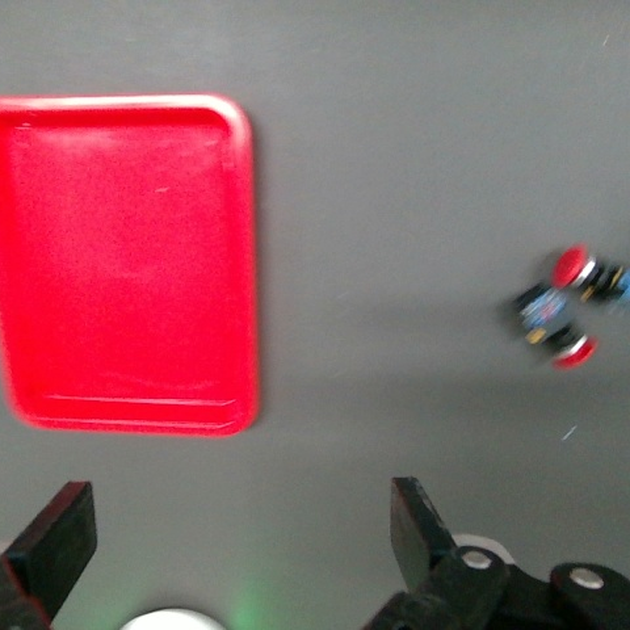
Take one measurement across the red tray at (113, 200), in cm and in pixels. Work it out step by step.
True span ≈ 33.2 cm
Edges: (106, 97), (114, 429)
Span in pixels = √((114 − 106)² + (429 − 97)²) = 332 px
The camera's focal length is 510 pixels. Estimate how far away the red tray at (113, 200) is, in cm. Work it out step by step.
Distance from the camera = focal length × true span / span in pixels = 510 × 33.2 / 332 = 51.0 cm
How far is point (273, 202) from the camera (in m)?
0.483
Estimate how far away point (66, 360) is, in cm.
55.1
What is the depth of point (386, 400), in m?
0.531
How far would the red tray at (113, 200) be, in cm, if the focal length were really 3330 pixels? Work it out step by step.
Distance from the camera = focal length × true span / span in pixels = 3330 × 33.2 / 332 = 333.0 cm
